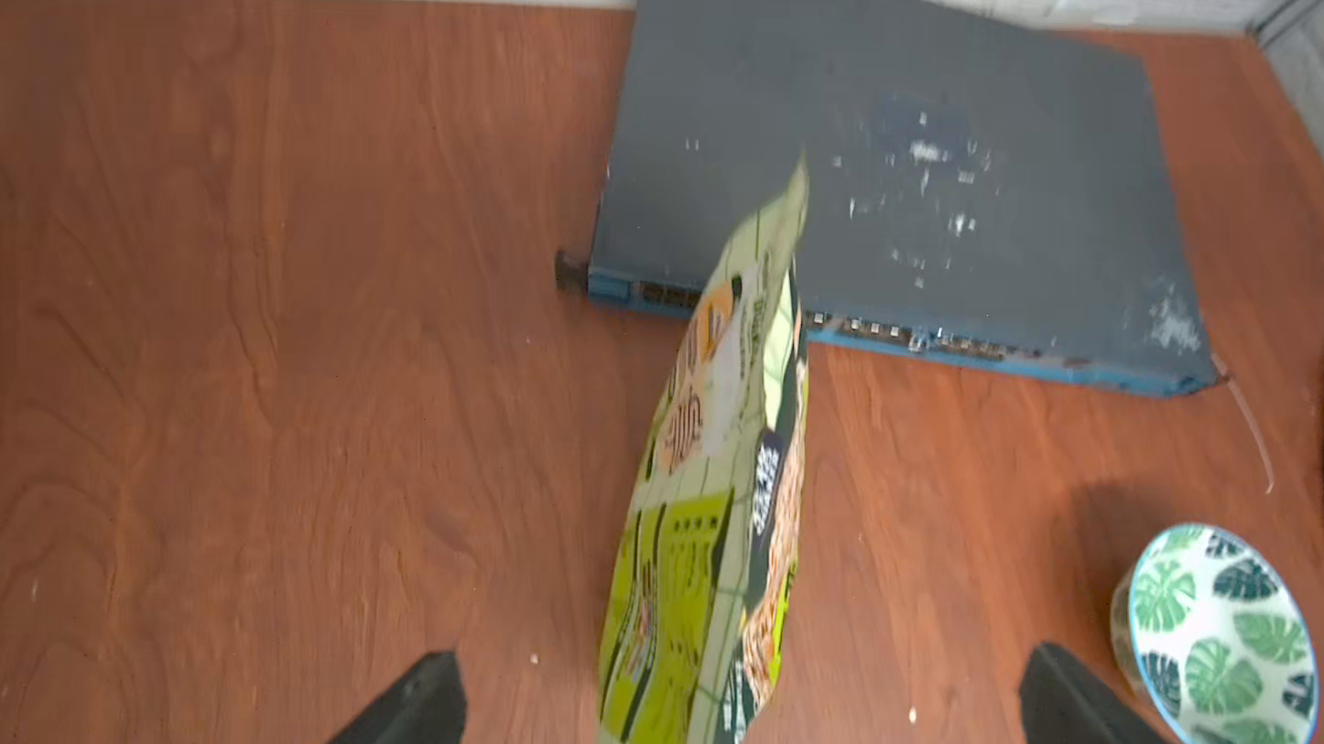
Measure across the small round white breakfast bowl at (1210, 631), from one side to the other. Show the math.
Actual span ≈ 10.4 cm
Edges: (1160, 712), (1288, 590)
Span in pixels = √((1288 - 1160)² + (712 - 590)²) = 177 px
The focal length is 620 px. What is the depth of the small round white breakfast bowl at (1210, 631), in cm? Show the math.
Depth = focal length · actual span / span in pixels = 620 · 10.4 / 177 = 36.4 cm
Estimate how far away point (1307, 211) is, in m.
0.60
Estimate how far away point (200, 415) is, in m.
0.33
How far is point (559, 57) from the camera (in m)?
0.46
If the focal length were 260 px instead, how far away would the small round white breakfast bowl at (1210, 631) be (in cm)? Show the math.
Depth = focal length · actual span / span in pixels = 260 · 10.4 / 177 = 15.3 cm
